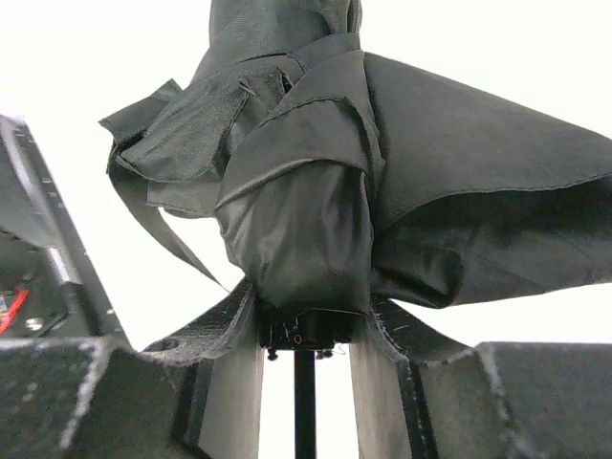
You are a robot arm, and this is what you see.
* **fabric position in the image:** (306, 163)
